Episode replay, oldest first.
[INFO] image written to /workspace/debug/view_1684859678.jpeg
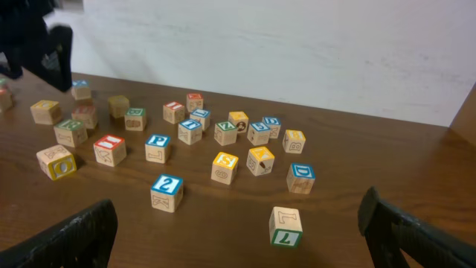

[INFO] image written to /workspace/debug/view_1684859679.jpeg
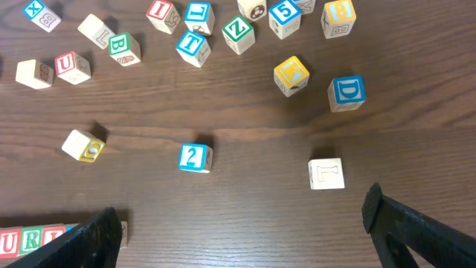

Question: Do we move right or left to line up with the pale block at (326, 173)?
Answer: Right.

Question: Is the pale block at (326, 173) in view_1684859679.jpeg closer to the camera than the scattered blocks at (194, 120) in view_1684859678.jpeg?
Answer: Yep.

